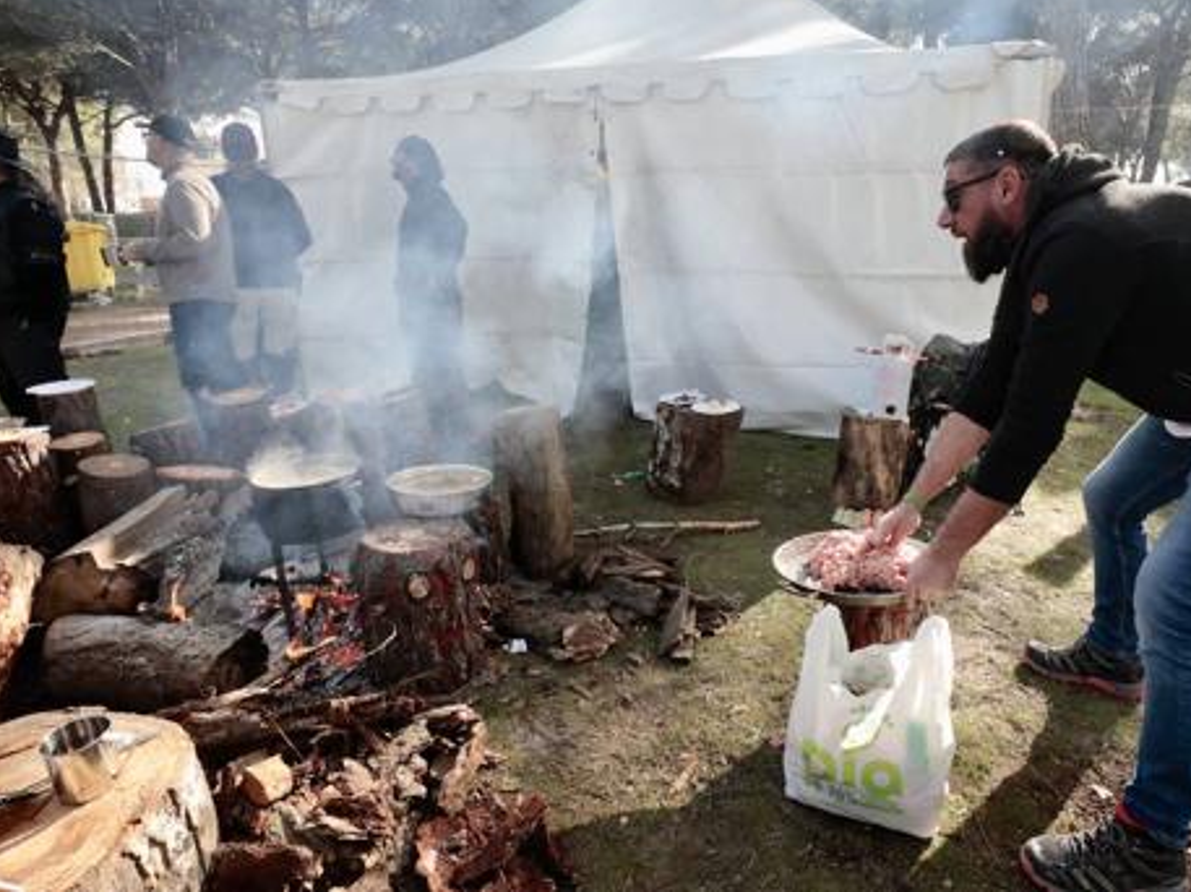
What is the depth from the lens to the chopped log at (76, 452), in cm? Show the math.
Edges: (49, 449), (110, 449)
Real size across the line of sight ~ 33.2 cm
Size in the image = 110 - 49 = 61 px
Focal length ~ 780 px
Depth = focal length * real size / size in the image = 780 * 33.2 / 61 = 424.5 cm
